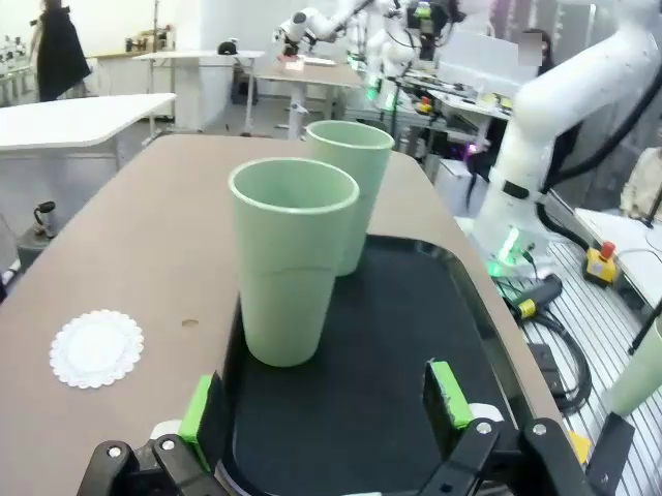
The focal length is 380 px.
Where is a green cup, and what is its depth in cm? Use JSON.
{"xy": [291, 302], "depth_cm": 25.8}
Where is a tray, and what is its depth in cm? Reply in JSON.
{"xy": [334, 424], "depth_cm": 27.0}
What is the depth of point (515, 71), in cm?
184.7
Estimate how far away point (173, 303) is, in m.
0.36
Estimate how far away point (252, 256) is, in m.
0.24
